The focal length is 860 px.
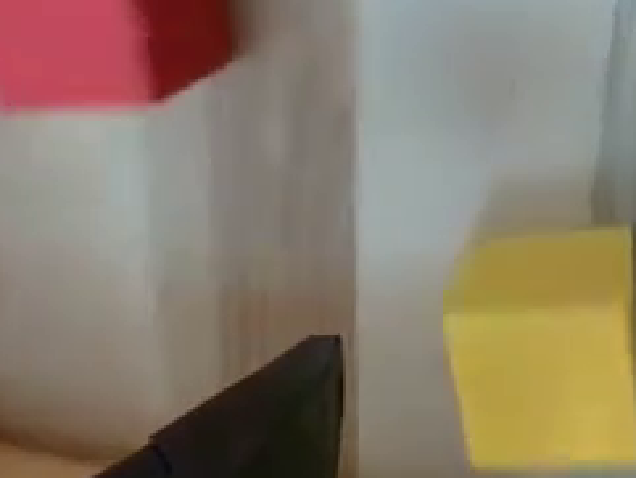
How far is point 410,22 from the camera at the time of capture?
0.14 metres

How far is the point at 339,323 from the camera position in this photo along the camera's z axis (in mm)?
176

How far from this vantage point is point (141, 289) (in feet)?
0.61

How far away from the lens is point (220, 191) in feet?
0.56

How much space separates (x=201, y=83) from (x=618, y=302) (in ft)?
0.28

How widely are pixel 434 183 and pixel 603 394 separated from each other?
49 mm

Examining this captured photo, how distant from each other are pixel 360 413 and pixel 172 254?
51 millimetres

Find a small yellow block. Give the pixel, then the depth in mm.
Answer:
(542, 347), 130 mm

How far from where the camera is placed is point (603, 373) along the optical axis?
0.422ft

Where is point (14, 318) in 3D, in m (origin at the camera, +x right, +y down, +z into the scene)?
(-0.065, 0.017, 0.199)

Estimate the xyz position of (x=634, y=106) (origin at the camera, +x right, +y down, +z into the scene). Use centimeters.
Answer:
(5.4, -2.3, 13.9)

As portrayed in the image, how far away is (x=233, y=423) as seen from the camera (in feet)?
0.26

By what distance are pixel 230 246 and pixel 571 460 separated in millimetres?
78

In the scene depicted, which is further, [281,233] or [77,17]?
[281,233]

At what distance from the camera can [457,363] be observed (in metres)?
0.14

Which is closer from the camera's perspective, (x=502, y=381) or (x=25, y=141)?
(x=502, y=381)

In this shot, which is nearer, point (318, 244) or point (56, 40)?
point (56, 40)

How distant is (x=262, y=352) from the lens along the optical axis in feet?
0.61
